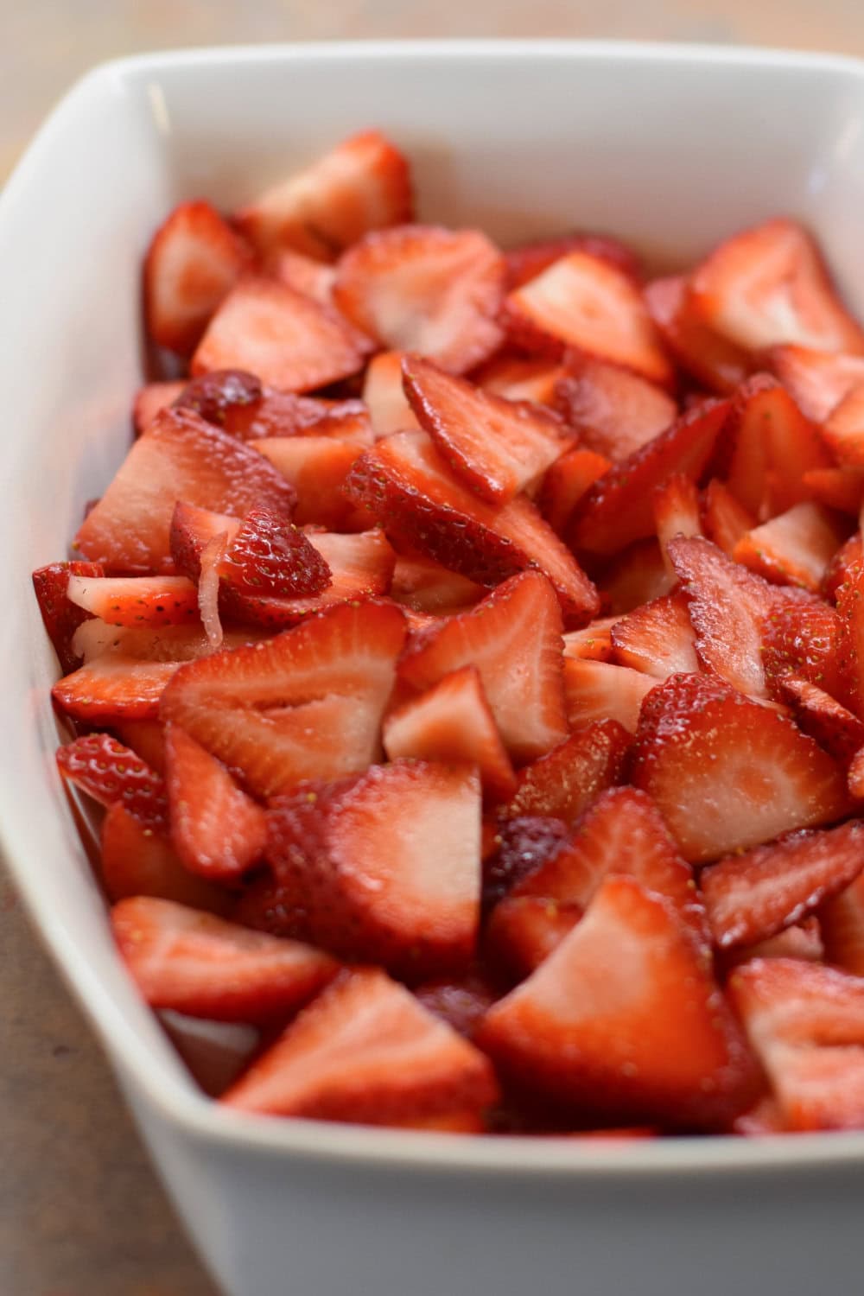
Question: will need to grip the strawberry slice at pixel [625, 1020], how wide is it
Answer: 3 centimeters.

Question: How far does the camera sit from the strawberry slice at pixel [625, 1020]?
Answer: 26 centimeters.

